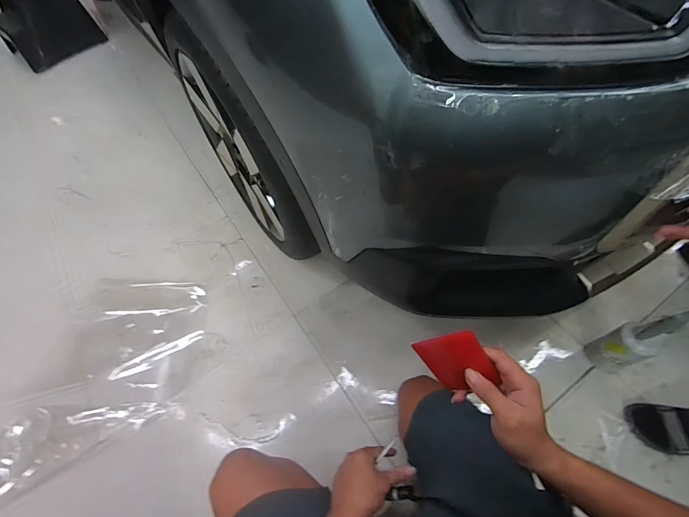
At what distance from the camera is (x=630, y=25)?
1.081 feet

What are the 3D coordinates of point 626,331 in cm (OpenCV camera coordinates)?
(63.8, 16.5, 79.6)

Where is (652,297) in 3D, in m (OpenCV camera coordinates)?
(0.875, 0.111, 1.000)

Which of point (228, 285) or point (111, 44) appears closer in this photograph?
point (228, 285)

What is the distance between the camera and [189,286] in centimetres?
115.4

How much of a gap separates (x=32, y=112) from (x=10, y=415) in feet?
4.839

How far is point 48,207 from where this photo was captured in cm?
129.2

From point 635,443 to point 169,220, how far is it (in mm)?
1544

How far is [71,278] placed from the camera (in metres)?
1.193

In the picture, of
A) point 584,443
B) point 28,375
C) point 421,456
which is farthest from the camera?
point 28,375

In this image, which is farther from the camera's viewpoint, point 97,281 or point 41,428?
point 97,281

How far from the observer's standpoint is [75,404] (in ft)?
3.161

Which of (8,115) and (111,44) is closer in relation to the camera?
(8,115)

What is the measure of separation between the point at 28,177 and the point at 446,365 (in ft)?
5.762

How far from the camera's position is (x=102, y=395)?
38.44 inches

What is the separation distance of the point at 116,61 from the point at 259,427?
2.026 m

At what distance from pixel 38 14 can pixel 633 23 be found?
2.554 meters

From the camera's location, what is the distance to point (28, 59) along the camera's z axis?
182.0 centimetres

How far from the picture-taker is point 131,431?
92.8 centimetres

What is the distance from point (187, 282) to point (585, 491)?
113.0cm

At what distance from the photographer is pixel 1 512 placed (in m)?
0.827

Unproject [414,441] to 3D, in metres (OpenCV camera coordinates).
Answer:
(0.139, 0.365, 0.694)

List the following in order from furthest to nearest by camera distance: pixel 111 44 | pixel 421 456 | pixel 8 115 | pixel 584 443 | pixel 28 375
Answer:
1. pixel 111 44
2. pixel 8 115
3. pixel 28 375
4. pixel 584 443
5. pixel 421 456
